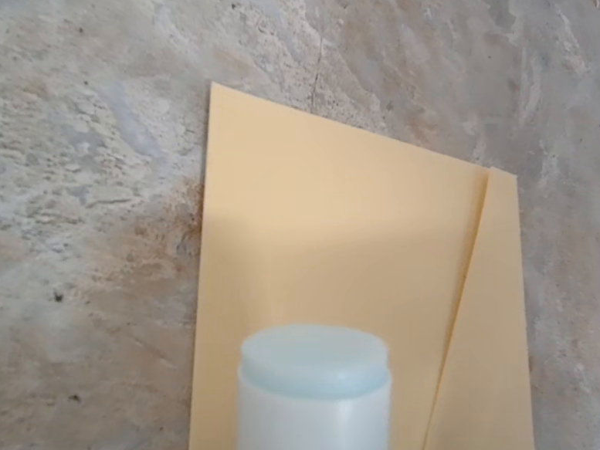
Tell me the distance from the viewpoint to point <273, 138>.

Roughly 13.2 cm.

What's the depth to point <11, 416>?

Roughly 9.2 cm.

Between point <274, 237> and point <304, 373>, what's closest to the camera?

Point <304, 373>.

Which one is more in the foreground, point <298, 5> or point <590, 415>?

Point <298, 5>.

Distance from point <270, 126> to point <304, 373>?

Roughly 7.4 cm.

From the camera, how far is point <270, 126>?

Roughly 13.3 cm.

